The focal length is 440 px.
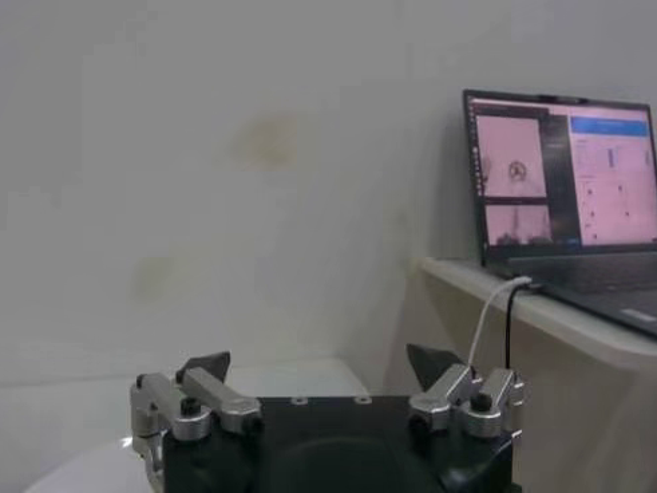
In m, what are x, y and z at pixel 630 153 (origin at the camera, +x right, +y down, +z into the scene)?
(0.474, -0.146, 0.723)

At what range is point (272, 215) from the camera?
61.2cm

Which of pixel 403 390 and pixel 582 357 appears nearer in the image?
pixel 582 357

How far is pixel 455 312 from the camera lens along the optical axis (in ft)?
2.414

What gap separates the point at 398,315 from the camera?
711mm

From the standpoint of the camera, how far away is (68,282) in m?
0.542

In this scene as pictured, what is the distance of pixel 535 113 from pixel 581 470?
0.480 m

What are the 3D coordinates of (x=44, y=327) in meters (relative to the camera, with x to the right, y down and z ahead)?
(-0.368, 0.105, 0.542)

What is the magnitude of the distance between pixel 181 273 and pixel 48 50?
307 millimetres

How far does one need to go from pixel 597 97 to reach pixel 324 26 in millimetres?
475

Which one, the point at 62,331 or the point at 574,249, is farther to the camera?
the point at 574,249

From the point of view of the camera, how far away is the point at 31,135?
499 millimetres

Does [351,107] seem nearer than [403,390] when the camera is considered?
Yes

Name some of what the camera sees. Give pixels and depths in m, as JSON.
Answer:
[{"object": "open laptop", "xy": [578, 189], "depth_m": 0.678}]

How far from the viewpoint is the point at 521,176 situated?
0.647m

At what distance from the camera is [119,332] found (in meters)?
0.575

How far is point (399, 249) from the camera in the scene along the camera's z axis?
68.7cm

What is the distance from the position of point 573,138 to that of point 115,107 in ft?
2.132
